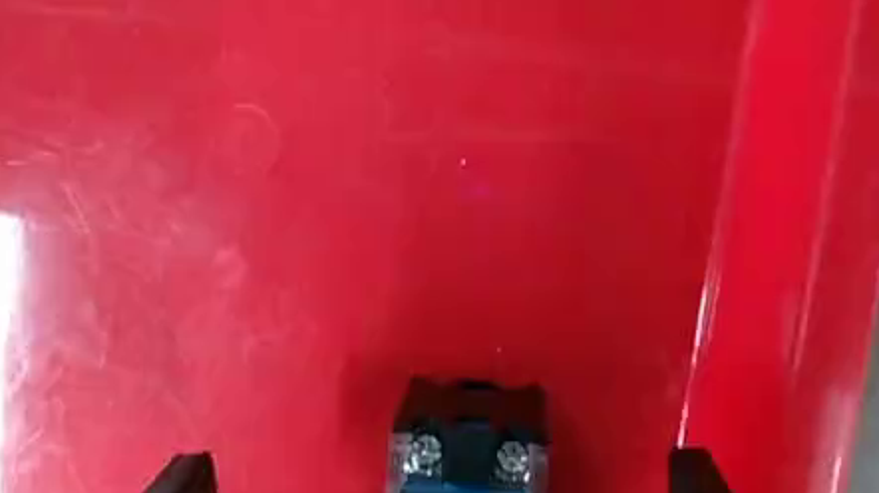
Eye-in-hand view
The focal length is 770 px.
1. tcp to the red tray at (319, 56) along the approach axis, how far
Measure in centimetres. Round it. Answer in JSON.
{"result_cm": 3}
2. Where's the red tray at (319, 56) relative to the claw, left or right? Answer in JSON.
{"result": "left"}
